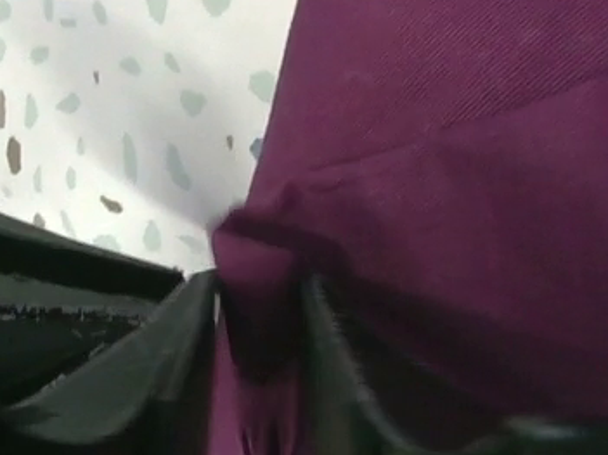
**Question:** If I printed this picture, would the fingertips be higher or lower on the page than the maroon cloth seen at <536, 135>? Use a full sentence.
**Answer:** The fingertips are lower in the picture.

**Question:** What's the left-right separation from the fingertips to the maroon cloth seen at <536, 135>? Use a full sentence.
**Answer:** Relative to the jaws, the side-to-side position of the maroon cloth seen at <536, 135> is 5 centimetres to the right.

